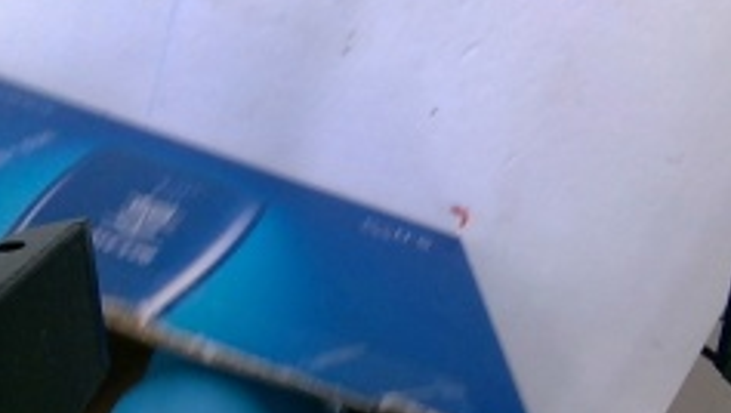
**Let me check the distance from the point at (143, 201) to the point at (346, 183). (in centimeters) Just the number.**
11.7

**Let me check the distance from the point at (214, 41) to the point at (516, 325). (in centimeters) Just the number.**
19.9

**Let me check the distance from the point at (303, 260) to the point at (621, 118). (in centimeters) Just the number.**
17.2

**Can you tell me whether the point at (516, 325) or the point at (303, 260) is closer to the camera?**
point at (303, 260)

